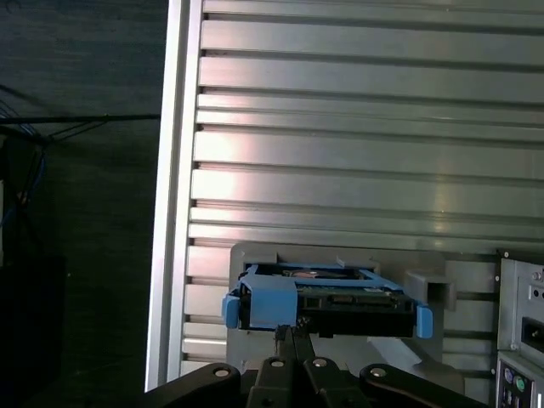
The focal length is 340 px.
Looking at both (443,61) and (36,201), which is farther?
(36,201)

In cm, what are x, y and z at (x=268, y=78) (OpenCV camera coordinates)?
(-0.4, -13.5, 35.0)

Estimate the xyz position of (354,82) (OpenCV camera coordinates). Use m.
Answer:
(0.085, -0.131, 0.348)

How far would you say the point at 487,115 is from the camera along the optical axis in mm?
345

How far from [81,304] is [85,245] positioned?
0.686 ft

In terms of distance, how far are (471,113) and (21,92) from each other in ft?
4.789

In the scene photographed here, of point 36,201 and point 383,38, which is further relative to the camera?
point 36,201

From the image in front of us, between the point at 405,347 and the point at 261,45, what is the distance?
0.312m

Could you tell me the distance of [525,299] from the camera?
0.316m

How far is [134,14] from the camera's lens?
3.965 ft

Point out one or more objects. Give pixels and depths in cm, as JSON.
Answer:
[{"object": "disk", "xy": [327, 301], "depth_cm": 19.3}]

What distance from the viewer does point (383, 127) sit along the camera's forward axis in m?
0.347

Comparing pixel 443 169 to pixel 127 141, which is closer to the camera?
pixel 443 169

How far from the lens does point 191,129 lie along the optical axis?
35.1 cm

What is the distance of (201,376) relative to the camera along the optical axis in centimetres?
10.3

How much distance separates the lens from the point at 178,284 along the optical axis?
13.68 inches

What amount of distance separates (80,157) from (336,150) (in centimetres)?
113.5

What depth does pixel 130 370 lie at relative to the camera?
116.4 centimetres
